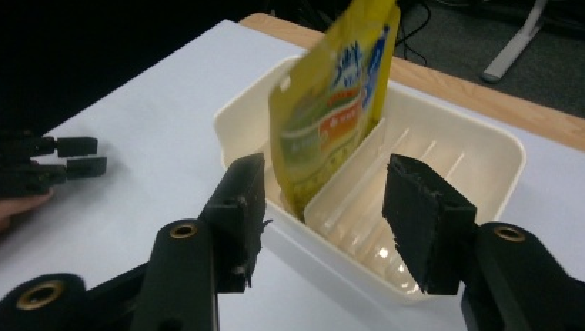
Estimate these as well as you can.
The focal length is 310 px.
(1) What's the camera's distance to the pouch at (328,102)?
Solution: 21.0 cm
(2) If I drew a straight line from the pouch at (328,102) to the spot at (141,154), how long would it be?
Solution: 29.2 cm
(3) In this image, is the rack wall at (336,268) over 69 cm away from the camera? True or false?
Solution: False
